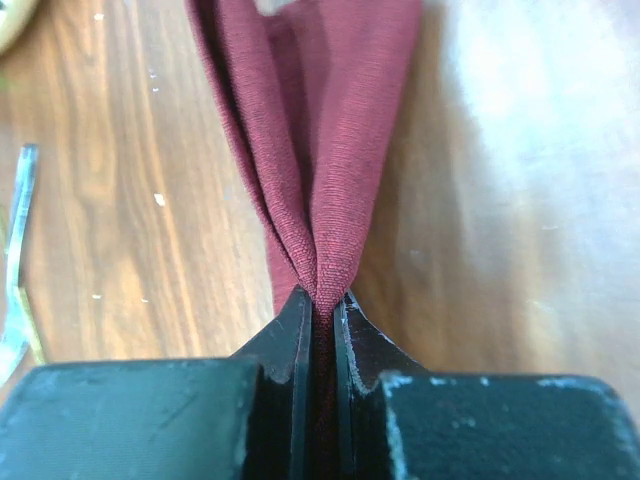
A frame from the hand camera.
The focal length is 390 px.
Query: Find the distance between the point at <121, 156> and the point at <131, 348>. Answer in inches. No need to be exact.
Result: ~5 inches.
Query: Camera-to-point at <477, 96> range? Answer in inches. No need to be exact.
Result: ~7 inches.
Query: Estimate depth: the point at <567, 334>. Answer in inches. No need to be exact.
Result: ~6 inches.
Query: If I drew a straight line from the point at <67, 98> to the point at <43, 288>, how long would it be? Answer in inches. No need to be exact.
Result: ~6 inches.
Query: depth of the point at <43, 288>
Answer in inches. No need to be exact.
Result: ~12 inches.
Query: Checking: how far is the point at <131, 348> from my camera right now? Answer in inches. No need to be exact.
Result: ~10 inches.
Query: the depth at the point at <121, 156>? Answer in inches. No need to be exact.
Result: ~11 inches.
